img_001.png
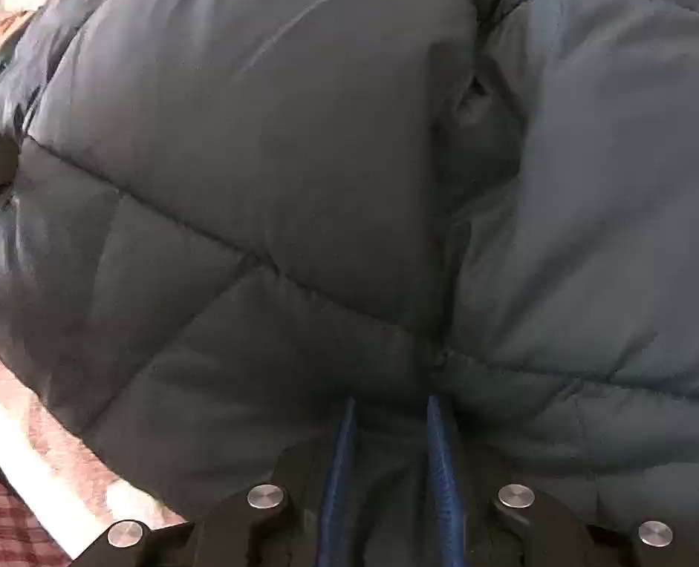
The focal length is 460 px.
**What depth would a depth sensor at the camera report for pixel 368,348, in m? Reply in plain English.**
Roughly 0.110 m from the viewpoint.

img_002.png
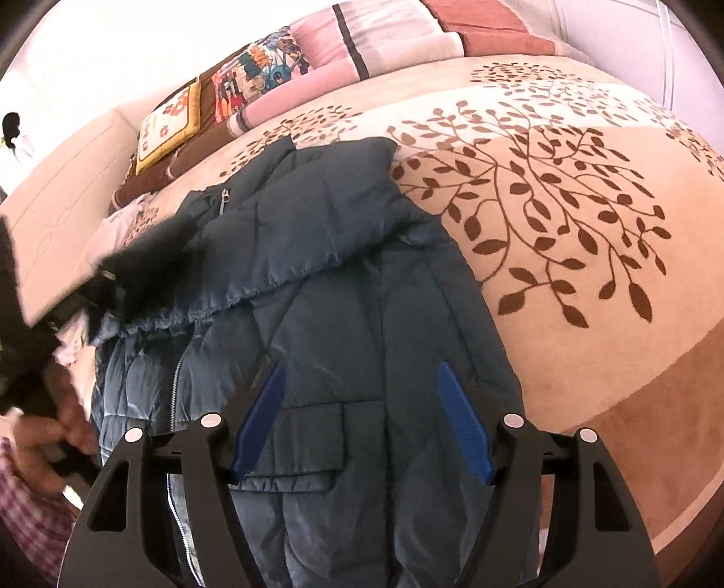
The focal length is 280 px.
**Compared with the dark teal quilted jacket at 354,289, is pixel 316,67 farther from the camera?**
Yes.

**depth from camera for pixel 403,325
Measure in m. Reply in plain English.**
Around 0.181 m.

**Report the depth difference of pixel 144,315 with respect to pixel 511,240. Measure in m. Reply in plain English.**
Depth difference is 0.057 m.

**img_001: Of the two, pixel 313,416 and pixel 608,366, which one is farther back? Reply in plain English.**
Pixel 313,416.

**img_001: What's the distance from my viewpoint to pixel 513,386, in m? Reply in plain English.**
Maybe 0.093 m.

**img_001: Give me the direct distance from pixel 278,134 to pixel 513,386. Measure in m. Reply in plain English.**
They're about 0.081 m apart.

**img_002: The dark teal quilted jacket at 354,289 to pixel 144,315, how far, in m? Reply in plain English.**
0.268 m or so.

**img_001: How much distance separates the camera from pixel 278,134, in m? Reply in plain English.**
Somewhere near 0.109 m.

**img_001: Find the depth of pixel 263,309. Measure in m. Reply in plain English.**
I'd say 0.111 m.

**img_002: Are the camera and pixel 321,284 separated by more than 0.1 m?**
Yes.

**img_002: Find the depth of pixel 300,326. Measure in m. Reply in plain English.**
The depth is 0.206 m.

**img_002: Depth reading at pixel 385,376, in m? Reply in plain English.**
It's roughly 0.166 m from the lens.

